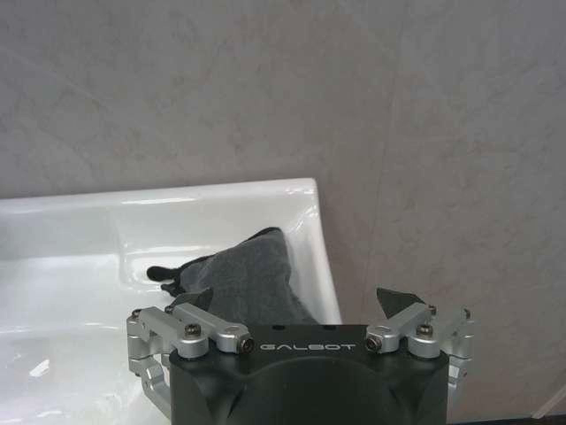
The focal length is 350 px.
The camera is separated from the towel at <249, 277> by 0.286 m.
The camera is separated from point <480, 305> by 0.544 m.
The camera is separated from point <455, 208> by 0.416 m.
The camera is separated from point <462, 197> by 0.406 m.
